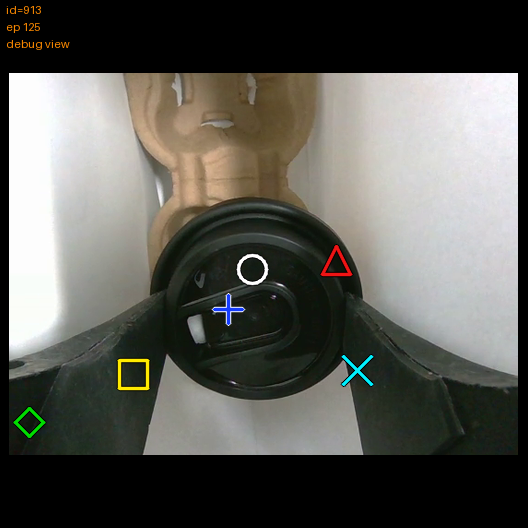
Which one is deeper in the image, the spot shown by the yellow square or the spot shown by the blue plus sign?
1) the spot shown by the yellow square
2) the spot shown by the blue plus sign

2

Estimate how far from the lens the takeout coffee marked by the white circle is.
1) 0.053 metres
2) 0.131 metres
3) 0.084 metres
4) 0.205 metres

2

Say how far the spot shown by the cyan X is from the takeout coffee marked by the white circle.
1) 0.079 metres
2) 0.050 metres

2

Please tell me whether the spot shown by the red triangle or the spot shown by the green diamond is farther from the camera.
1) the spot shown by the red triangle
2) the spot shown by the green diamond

1

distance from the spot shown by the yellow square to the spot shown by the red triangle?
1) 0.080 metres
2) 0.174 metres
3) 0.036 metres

1

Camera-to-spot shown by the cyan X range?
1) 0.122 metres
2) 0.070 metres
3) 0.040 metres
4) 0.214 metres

1

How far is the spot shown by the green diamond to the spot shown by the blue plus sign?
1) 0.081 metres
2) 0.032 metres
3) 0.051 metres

1

